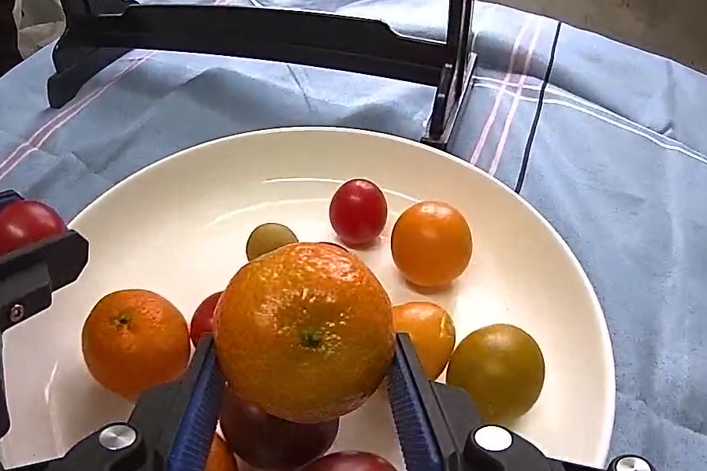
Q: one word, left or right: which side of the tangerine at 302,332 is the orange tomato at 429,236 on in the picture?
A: right
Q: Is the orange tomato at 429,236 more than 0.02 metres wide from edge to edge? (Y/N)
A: Y
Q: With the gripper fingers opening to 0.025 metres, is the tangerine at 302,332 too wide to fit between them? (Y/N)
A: Y
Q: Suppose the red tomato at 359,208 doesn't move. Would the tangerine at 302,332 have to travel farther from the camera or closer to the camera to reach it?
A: farther
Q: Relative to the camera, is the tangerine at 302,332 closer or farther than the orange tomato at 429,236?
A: closer
